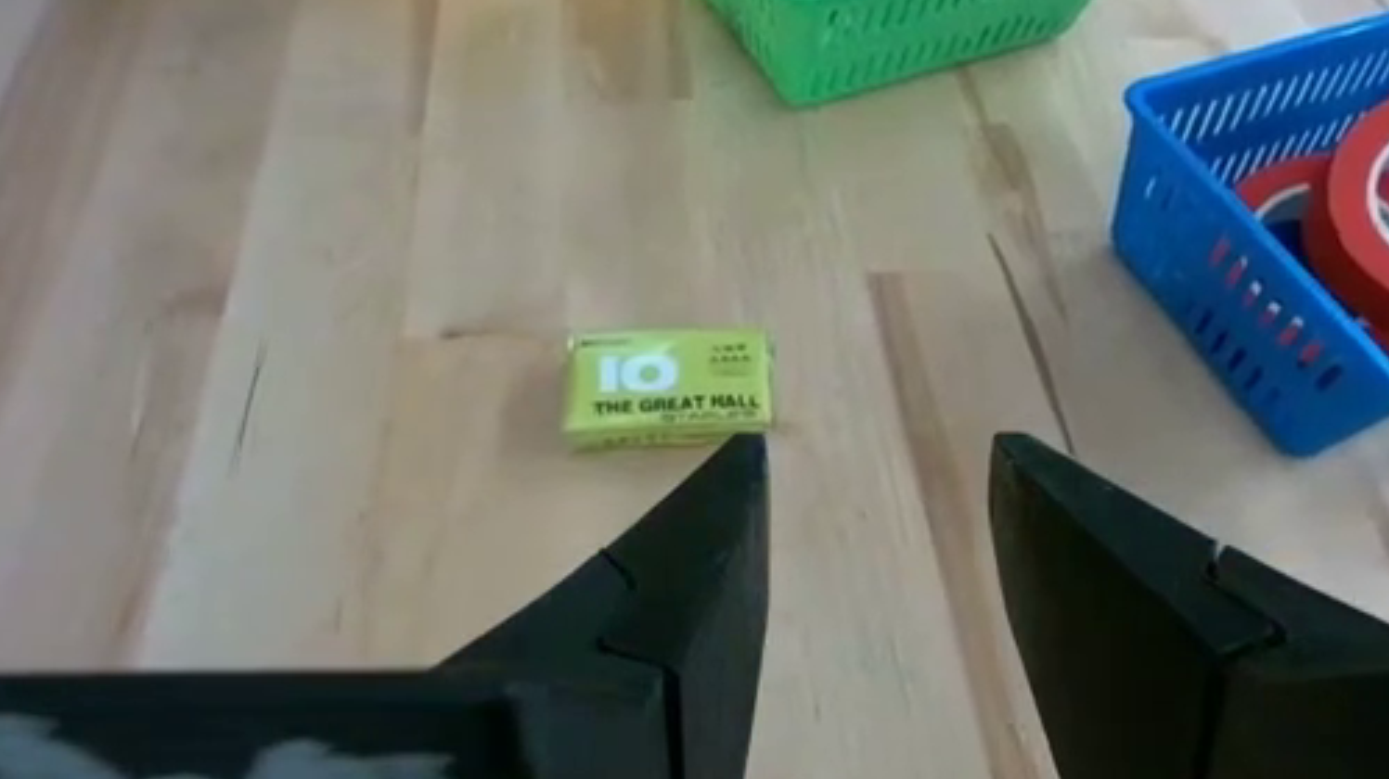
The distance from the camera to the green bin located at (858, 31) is 29 centimetres.
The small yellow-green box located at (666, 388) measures 3 centimetres across.
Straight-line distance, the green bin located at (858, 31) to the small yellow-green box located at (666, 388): 14 centimetres.
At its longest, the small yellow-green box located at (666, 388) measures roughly 5 centimetres.
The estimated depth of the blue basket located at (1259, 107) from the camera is 28 centimetres.
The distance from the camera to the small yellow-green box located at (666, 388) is 23 centimetres.
